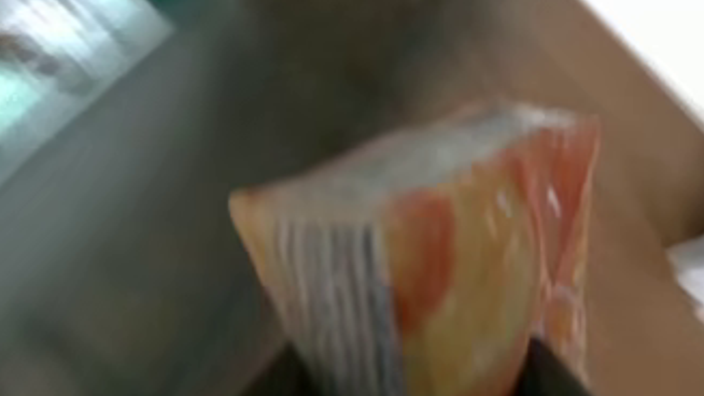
Prompt: Point <20, 321> or point <543, 22>: which one is farther away from the camera?
Response: point <543, 22>

Prompt: What is the depth value of point <655, 377>?
Response: 0.567 m

Prompt: am i right that point <599, 255> is further from camera than point <121, 100>
True or false?
Response: true

Prompt: Which has the larger depth value, point <108, 112> or point <367, 1>?
Response: point <367, 1>

Prompt: How far apart, point to point, are point <367, 1> and point <543, 22>?
Response: 0.163 m

Prompt: How far apart are point <599, 255> and point <20, 321> in real space, point to point?
Response: 0.411 m

